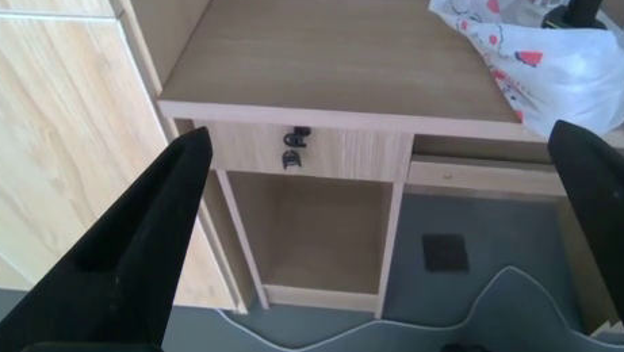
the spot at (46, 48) camera distance (inches) ... 19.6
the spot at (371, 62)/the spot at (303, 249) farther from lens ... spot at (303, 249)
viewer distance to the spot at (454, 237) (inches) ... 44.9
the spot at (410, 19)/the spot at (33, 228) closer to camera ... spot at (410, 19)
the spot at (398, 301) depth value (inches) ... 41.6
dist the spot at (410, 19) to the spot at (371, 62) (inches) ... 4.7
